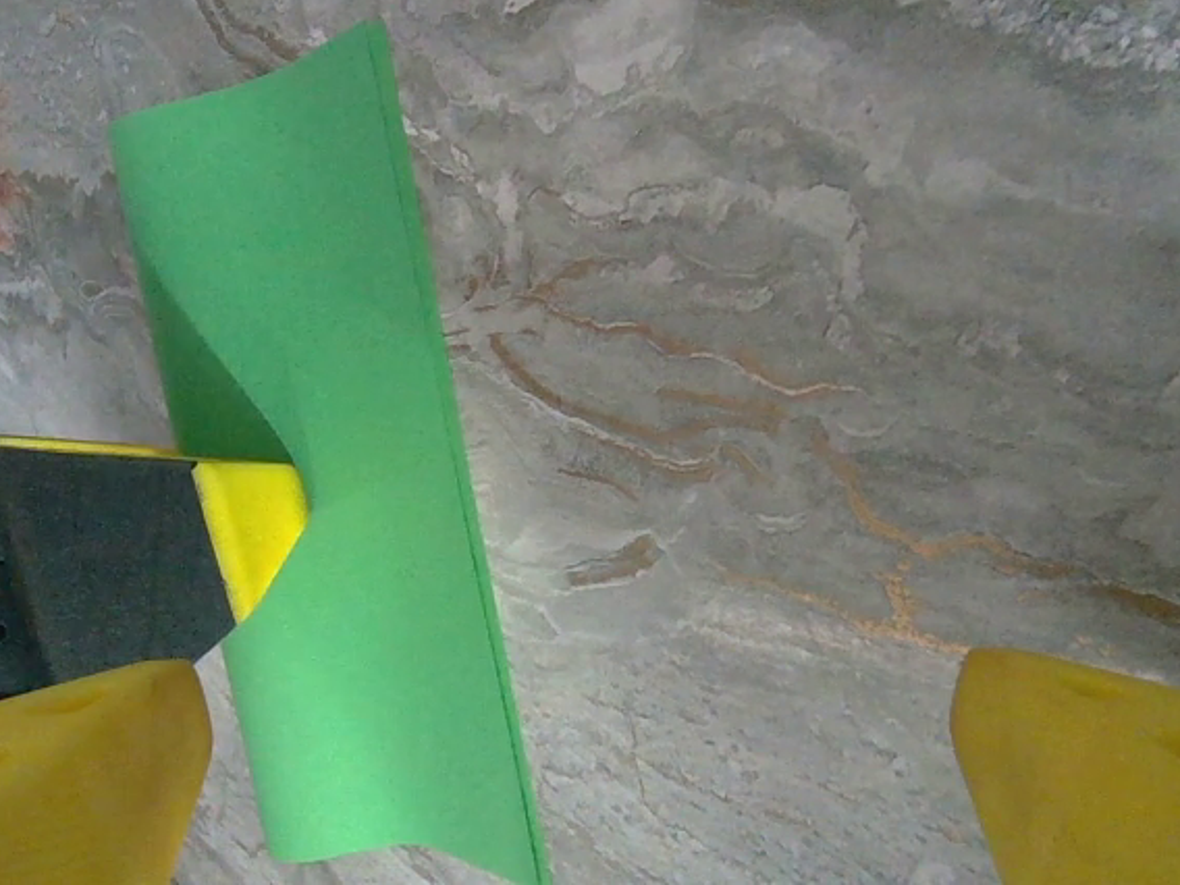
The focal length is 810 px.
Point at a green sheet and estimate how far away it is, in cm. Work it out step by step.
Position in the image: (266, 190)
Edges: (247, 84), (395, 842)
Size in pixels = sqrt((395 - 247)^2 + (842 - 84)^2) = 772 px
Real size ≈ 19.9 cm
Depth = focal length * real size / size in pixels = 810 * 19.9 / 772 = 20.9 cm
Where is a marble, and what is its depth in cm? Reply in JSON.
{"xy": [829, 229], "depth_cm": 11.6}
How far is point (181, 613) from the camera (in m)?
0.160
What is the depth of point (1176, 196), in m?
0.091
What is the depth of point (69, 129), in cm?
26.3
